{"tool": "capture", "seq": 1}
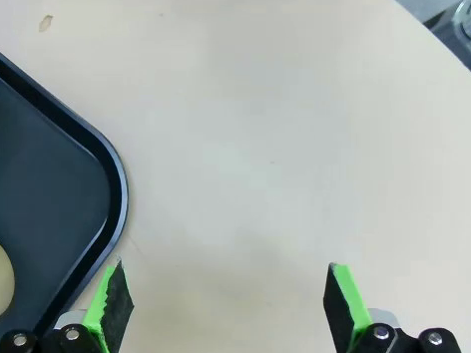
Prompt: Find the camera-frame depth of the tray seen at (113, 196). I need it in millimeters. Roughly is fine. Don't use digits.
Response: Two hundred thirty-seven millimetres.

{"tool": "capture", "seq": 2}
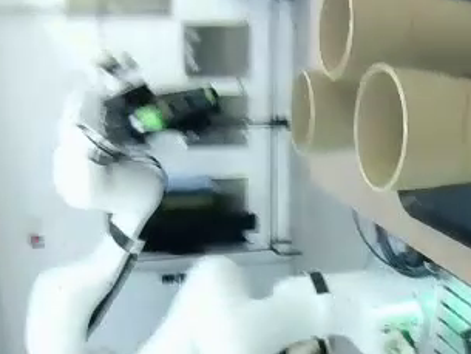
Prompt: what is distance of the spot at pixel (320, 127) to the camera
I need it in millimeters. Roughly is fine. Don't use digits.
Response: Five hundred thirty-six millimetres.

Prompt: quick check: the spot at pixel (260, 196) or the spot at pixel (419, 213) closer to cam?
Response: The spot at pixel (419, 213).

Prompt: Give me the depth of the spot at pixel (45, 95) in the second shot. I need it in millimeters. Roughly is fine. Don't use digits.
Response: Four thousand eighty millimetres.

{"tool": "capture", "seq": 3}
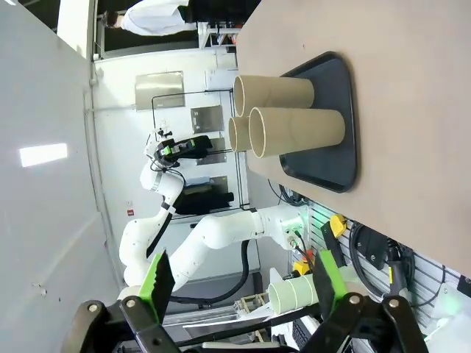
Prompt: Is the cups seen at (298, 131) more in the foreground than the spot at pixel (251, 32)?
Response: Yep.

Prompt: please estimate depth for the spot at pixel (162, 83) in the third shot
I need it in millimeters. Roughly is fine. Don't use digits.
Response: Four thousand twenty-four millimetres.

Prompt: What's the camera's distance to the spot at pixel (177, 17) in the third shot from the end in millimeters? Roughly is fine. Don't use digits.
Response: Two hundred seventy-two millimetres.

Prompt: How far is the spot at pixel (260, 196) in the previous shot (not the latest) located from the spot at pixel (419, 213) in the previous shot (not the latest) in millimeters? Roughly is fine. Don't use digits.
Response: Three thousand five hundred ninety-seven millimetres.

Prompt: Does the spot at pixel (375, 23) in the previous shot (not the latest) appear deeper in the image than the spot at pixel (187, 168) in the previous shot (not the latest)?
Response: Nope.

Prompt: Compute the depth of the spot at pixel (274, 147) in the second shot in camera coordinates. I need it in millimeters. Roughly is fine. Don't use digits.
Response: Four thousand one hundred ninety-five millimetres.

